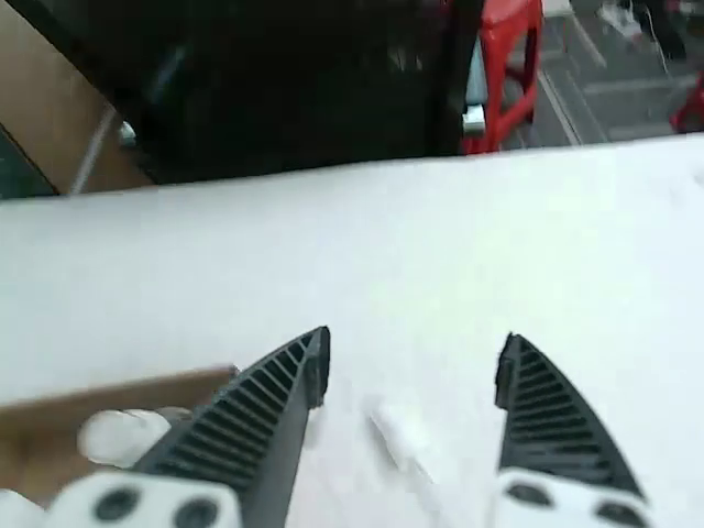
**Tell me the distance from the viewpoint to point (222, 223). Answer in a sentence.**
It's roughly 45.5 cm from the lens.

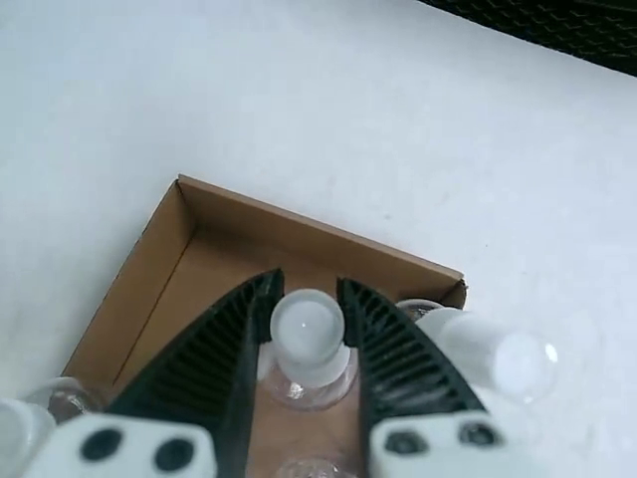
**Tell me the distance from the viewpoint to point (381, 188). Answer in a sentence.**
It's roughly 32.1 cm from the lens.

